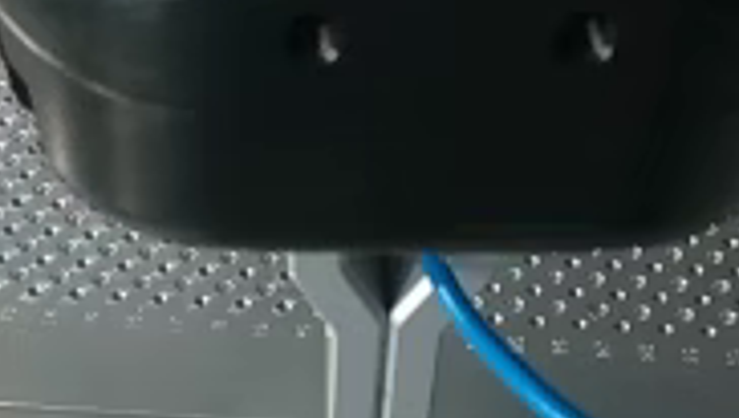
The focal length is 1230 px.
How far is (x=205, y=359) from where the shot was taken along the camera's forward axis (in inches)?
21.90

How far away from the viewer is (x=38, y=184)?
24.94 inches

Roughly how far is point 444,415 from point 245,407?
8.8 cm

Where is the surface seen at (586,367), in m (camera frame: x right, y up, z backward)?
(0.100, -0.073, -0.570)

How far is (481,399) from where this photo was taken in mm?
551

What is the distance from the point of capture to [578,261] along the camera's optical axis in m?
0.620

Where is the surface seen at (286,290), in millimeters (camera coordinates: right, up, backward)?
(-40, -39, -592)

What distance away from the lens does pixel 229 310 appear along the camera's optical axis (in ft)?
1.899

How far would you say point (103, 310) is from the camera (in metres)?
0.574

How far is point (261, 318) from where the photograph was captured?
0.576 m

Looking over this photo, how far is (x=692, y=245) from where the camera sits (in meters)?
0.635

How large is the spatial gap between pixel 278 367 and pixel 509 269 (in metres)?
0.131

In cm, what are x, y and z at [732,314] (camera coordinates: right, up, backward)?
(17.3, -5.1, -60.0)

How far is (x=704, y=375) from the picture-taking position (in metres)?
0.571
